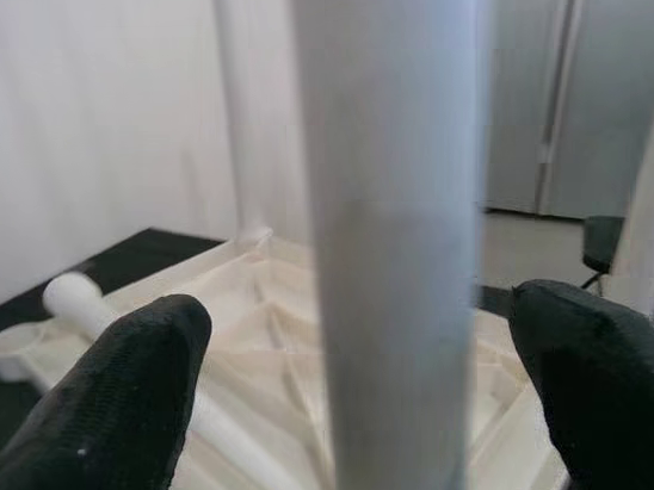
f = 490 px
Q: Report the depth value at pixel (387,217).
A: approx. 7.1 cm
Q: Tell me the distance from the viewpoint to pixel (445,14).
A: approx. 6.2 cm
Q: Give me the depth of pixel (124,371).
A: approx. 6.8 cm
Q: Compute the depth of pixel (432,111) in camera coordinates.
A: approx. 6.6 cm
Q: How far away from the viewer does pixel (176,359) sit?
A: approx. 8.0 cm
